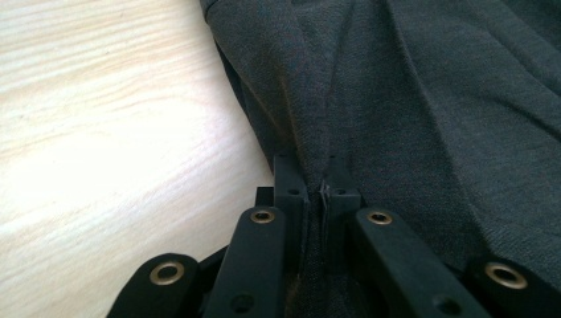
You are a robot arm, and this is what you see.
1. Is pixel <303, 172> more remote from the camera than pixel <238, 28>? (Y/N)
N
2. How much distance lies between pixel <180, 56> and pixel <168, 146>, point to point (millimetres)? Digits only.
52
3. How far does the camera sit from pixel <425, 137> (millimetres)? Digits only.
123
4. How far away does pixel <180, 56> sit from the point where this was shot (millimetres)? Digits only.
149
5. If I'm looking through this camera, how far away is pixel <168, 146> (millimetres)? Digits only.
127
6. What's the distance to pixel <540, 266> from the camera position (millimetres)? Digits only.
99
7. I'd like the distance from the camera to pixel <41, 221>. Report lengths in millimetres. Digits only.
108
